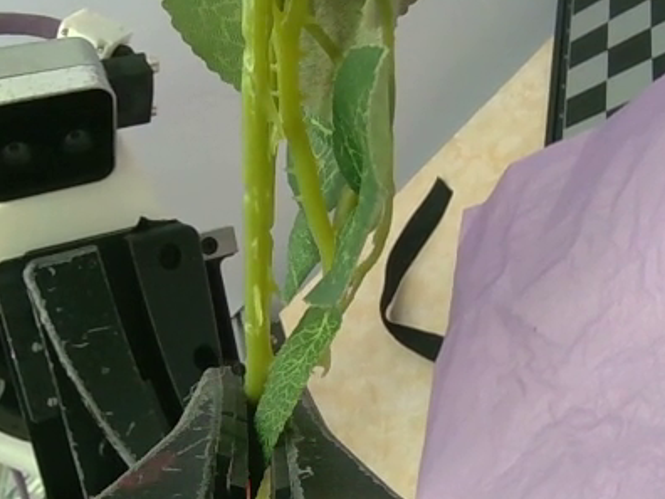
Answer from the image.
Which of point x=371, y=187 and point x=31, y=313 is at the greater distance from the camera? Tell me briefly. Of point x=371, y=187 and point x=31, y=313, the one farther from the camera is point x=31, y=313.
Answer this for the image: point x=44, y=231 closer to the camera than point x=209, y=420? No
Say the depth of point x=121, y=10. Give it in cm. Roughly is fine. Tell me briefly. The range from the camera to point x=121, y=10 is 67 centimetres.
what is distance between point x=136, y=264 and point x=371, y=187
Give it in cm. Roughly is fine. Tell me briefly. Measured point to point, point x=136, y=264 and point x=371, y=187 are 12 centimetres apart.
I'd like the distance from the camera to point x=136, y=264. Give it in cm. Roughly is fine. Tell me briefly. Point x=136, y=264 is at a depth of 21 centimetres.
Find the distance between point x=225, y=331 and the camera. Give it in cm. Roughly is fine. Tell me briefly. Measured from the camera, point x=225, y=331 is 24 centimetres away.
